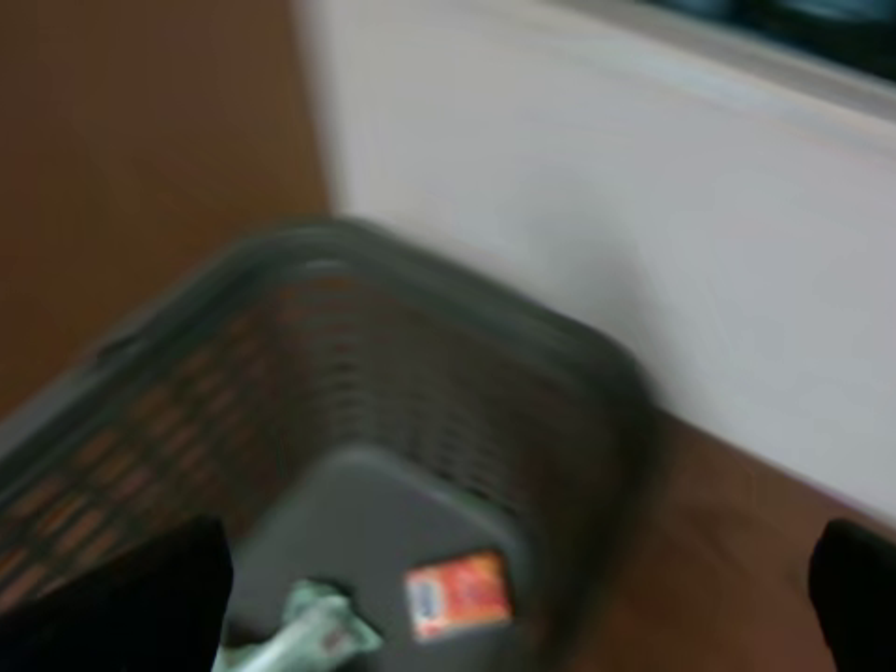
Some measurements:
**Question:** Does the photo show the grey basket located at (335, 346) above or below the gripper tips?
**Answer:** above

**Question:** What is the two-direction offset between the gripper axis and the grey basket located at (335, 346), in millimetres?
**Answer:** left 144, then down 142

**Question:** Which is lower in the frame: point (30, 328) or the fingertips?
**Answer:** the fingertips

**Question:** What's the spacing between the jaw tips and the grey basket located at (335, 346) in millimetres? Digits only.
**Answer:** 404

